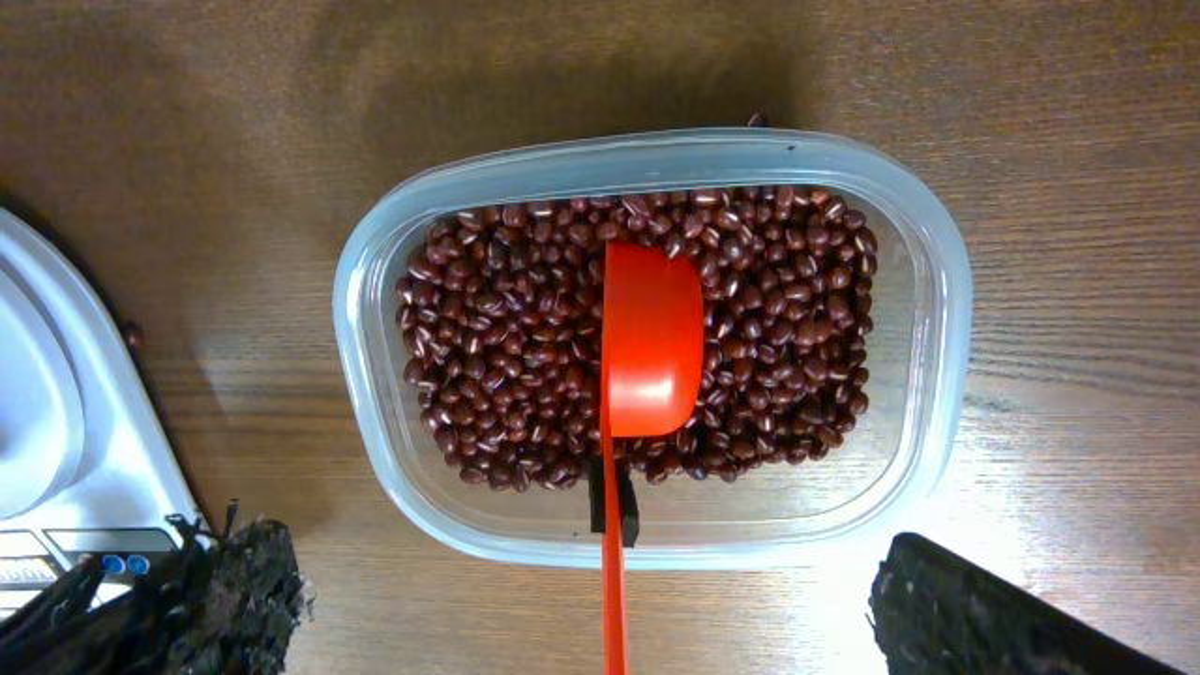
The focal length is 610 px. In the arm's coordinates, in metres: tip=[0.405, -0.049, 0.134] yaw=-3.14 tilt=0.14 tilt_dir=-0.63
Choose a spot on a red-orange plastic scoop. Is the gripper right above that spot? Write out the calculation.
Red-orange plastic scoop: pixel (651, 347)
Spot straight below the gripper: (626, 370)
Error right in the picture ≈ 0.006 m
Error up in the picture ≈ 0.006 m
Picture right, in the arm's axes = (cos(yaw), sin(yaw)) = (cos(-3.14), sin(-3.14)) = (-1.000, -0.002)
Picture up, in the arm's axes = (-sin(yaw), cos(yaw)) = (0.002, -1.000)
Move = error right · picture right + error up · picture up = 0.006 · (-1.000, -0.002) + 0.006 · (0.002, -1.000) = (-0.006, -0.006) m
Target = tip + move = (0.405, -0.049) + (-0.006, -0.006) = (0.399, -0.055) m
Distance to move = √((-0.006)² + (-0.006)²) = 0.008 m
Lined up (within 0.02 m)? 0.008 < 0.02, so yes
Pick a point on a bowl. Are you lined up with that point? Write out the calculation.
Bowl: pixel (769, 522)
Spot straight below the gripper: (626, 370)
Error right in the picture ≈ 0.043 m
Error up in the picture ≈ -0.046 m
Picture right, in the arm's axes = (cos(yaw), sin(yaw)) = (cos(-3.14), sin(-3.14)) = (-1.000, -0.002)
Picture up, in the arm's axes = (-sin(yaw), cos(yaw)) = (0.002, -1.000)
Move = error right · picture right + error up · picture up = 0.043 · (-1.000, -0.002) + (-0.046) · (0.002, -1.000) = (-0.043, 0.046) m
Target = tip + move = (0.405, -0.049) + (-0.043, 0.046) = (0.362, -0.003) m
Distance to move = √((-0.043)² + 0.046²) = 0.063 m
Lined up (within 0.02 m)? 0.063 ≥ 0.02, so no
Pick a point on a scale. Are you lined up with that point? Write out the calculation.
Scale: pixel (94, 486)
Spot straight below the gripper: (626, 370)
Error right in the picture ≈ -0.237 m
Error up in the picture ≈ -0.090 m
Picture right, in the arm's axes = (cos(yaw), sin(yaw)) = (cos(-3.14), sin(-3.14)) = (-1.000, -0.002)
Picture up, in the arm's axes = (-sin(yaw), cos(yaw)) = (0.002, -1.000)
Move = error right · picture right + error up · picture up = -0.237 · (-1.000, -0.002) + (-0.090) · (0.002, -1.000) = (0.237, 0.090) m
Target = tip + move = (0.405, -0.049) + (0.237, 0.090) = (0.642, 0.041) m
Distance to move = √(0.237² + 0.090²) = 0.254 m
Lined up (within 0.02 m)? 0.254 ≥ 0.02, so no
